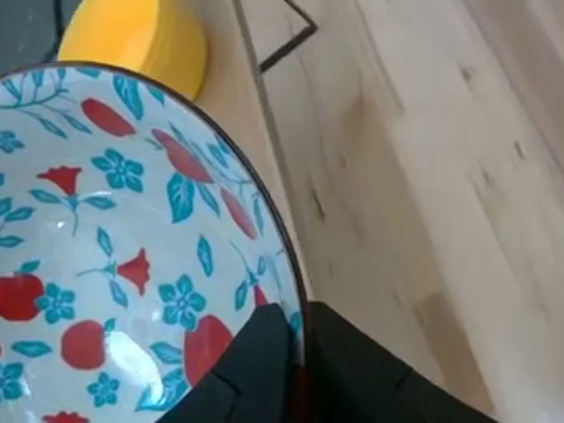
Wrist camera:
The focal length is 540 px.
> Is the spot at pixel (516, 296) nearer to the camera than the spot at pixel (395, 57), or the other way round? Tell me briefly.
The spot at pixel (516, 296) is closest.
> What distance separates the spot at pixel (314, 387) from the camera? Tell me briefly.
Around 8.8 cm.
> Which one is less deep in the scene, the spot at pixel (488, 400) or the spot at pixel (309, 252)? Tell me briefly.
The spot at pixel (488, 400) is closest.
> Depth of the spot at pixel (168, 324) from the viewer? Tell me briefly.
Its depth is about 14.2 cm.
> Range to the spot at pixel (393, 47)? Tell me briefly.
It's about 47.2 cm away.
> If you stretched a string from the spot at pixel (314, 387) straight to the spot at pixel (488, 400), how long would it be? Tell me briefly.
Approximately 31.3 cm.
